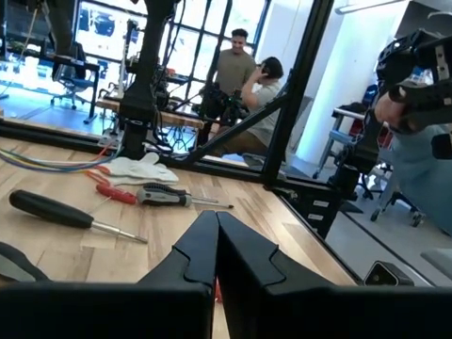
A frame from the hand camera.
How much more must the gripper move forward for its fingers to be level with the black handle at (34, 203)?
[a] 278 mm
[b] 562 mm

[a] 278 mm

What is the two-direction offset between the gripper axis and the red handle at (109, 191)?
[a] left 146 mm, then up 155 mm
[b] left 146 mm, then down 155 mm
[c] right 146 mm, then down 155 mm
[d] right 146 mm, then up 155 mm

[b] left 146 mm, then down 155 mm

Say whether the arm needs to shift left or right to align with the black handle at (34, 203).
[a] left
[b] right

[a] left

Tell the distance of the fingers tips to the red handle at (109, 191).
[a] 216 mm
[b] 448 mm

[b] 448 mm

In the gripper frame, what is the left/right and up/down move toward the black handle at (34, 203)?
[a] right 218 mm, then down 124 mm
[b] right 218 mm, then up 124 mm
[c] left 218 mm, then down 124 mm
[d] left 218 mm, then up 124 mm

[c] left 218 mm, then down 124 mm

